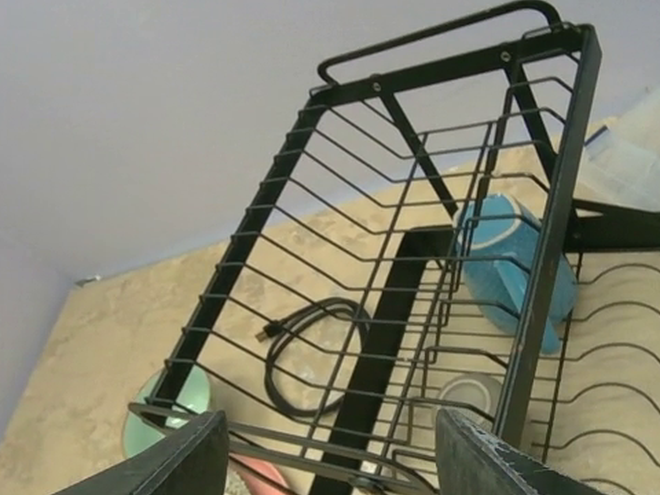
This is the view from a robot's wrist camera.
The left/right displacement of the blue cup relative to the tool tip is 12.2 cm to the right.
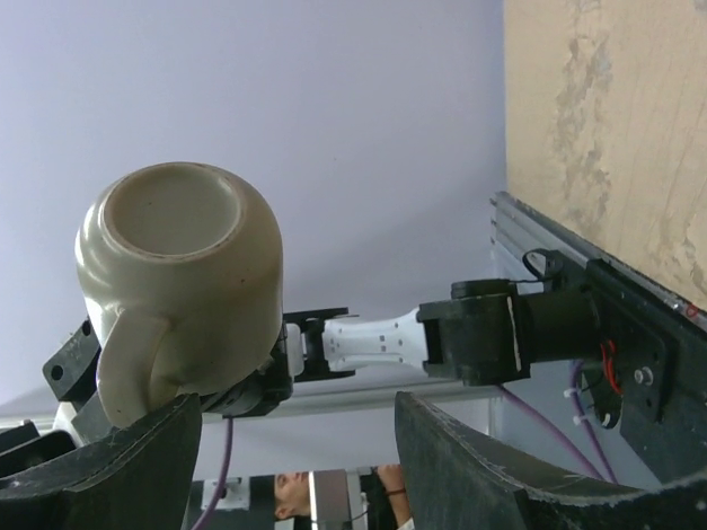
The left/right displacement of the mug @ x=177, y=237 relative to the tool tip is 3.2 cm to the left.
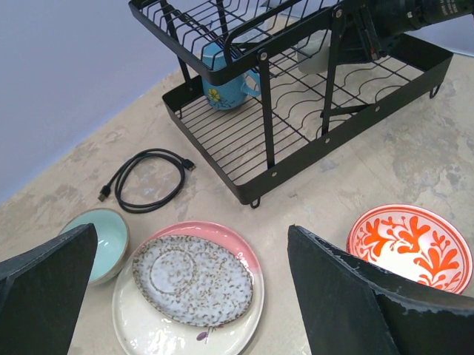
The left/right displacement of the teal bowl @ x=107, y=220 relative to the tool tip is 14.2 cm to the left.
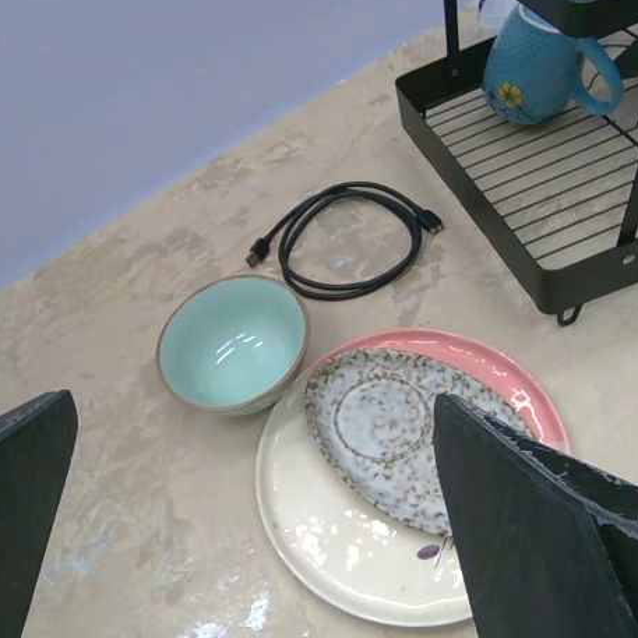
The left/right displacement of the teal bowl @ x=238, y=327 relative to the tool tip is 2.8 cm to the left.
